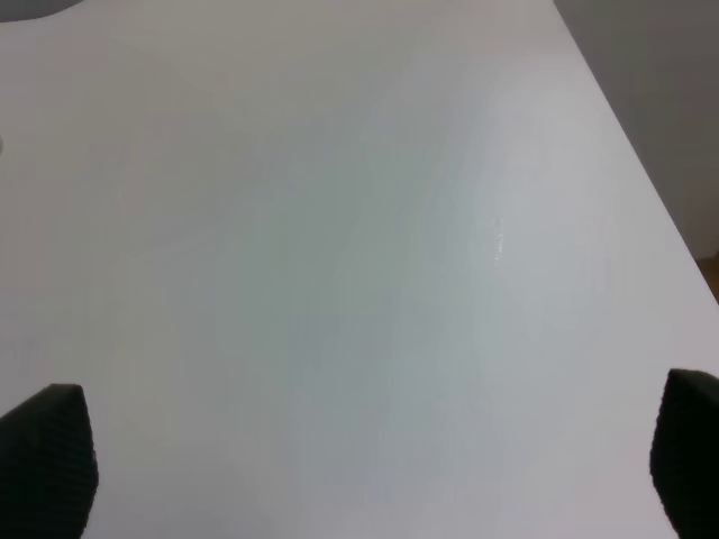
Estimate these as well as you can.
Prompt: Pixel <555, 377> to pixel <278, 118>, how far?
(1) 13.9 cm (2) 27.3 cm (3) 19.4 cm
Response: 2

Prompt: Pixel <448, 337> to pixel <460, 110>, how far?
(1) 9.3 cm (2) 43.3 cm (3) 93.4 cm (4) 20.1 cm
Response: 4

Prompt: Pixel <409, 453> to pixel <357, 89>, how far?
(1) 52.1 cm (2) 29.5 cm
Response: 2

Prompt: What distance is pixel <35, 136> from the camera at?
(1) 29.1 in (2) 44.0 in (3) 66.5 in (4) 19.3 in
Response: 4

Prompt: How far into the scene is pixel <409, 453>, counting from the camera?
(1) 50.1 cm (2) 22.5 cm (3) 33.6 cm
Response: 3

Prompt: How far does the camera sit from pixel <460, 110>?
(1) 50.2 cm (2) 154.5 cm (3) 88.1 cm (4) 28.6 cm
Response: 1

